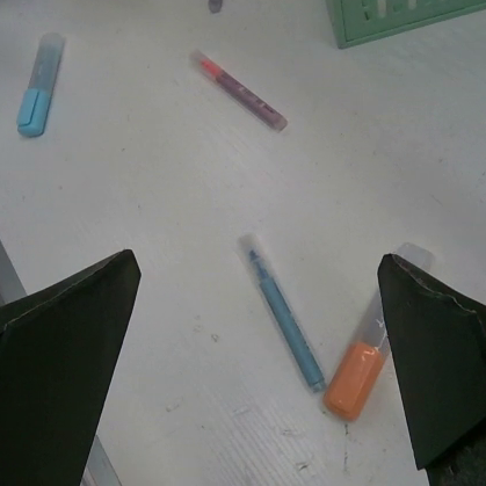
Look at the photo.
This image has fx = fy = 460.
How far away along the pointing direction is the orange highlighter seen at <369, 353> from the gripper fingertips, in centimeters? That'd be 3 centimeters.
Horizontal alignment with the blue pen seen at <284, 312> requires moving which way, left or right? Looks like right.
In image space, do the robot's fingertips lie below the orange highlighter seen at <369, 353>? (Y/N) N.
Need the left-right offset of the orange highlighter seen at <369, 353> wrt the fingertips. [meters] From here, 0.06 meters to the right.
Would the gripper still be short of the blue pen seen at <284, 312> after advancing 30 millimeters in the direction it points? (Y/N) Y
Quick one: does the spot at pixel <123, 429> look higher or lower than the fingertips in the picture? The spot at pixel <123, 429> is lower in the picture.
